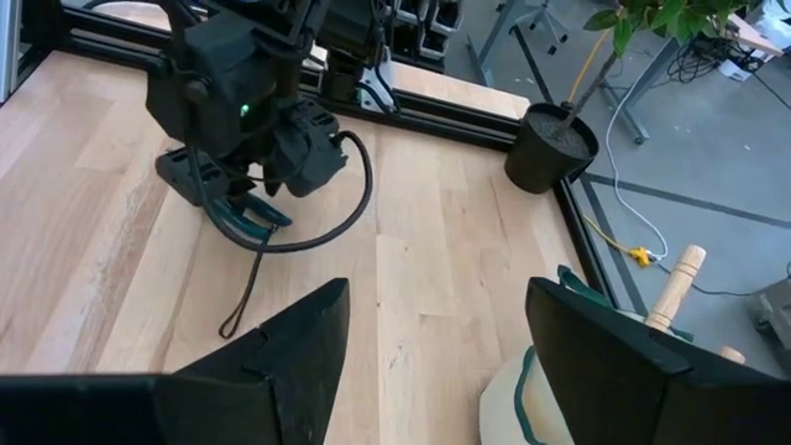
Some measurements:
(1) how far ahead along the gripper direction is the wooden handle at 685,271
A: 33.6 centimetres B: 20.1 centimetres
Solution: B
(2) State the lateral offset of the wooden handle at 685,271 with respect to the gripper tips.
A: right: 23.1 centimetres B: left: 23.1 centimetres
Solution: A
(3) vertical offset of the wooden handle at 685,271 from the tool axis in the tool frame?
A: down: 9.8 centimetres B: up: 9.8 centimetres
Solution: A
